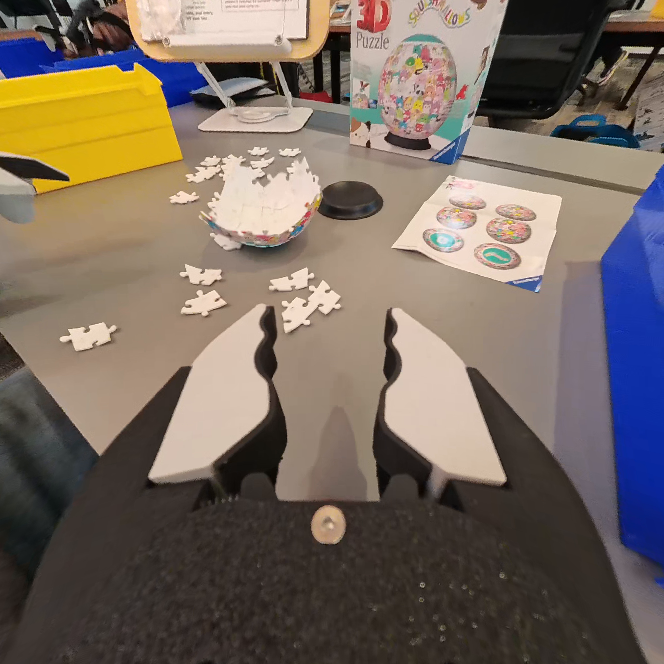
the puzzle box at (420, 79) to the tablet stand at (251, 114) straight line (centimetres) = 39
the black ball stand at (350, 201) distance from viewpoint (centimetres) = 35
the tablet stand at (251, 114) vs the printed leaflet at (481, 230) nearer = printed leaflet
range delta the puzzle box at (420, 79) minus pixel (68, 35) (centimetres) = -46
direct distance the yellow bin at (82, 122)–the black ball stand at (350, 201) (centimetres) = 40
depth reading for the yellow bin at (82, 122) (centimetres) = 39
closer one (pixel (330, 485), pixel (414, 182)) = pixel (330, 485)
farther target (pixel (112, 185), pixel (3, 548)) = pixel (112, 185)
